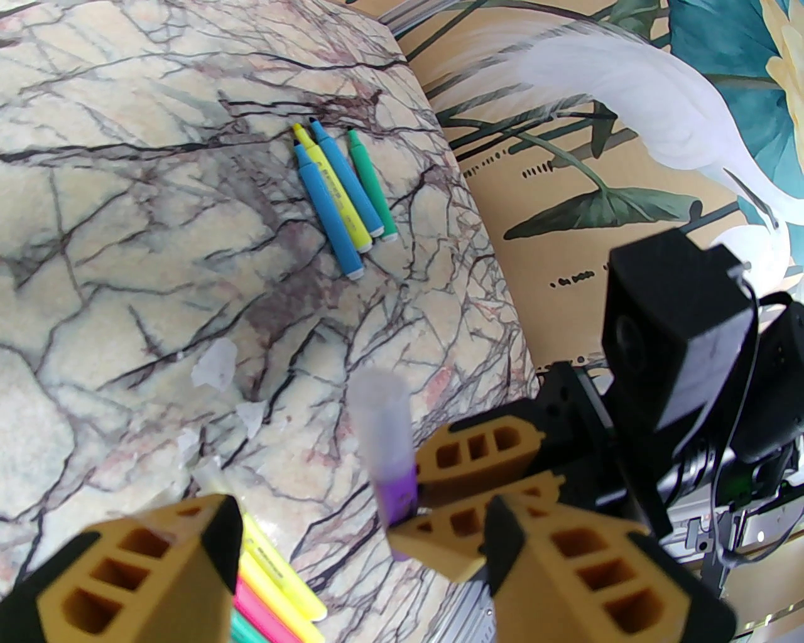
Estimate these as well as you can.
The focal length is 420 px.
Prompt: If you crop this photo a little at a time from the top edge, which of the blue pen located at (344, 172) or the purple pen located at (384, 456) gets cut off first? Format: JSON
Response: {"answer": "the blue pen"}

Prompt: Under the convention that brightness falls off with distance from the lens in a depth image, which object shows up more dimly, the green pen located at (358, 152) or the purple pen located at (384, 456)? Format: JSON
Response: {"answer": "the green pen"}

